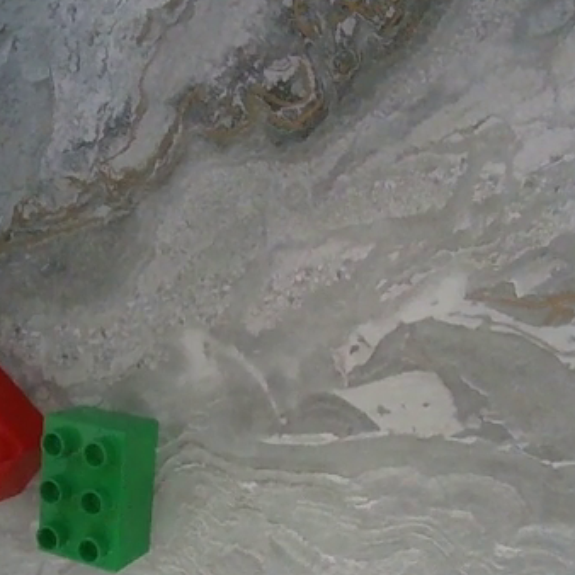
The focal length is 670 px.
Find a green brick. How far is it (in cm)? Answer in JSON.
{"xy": [96, 489], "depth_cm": 21.0}
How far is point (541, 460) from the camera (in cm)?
18.6
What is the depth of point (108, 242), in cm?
22.3
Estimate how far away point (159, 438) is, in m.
0.226
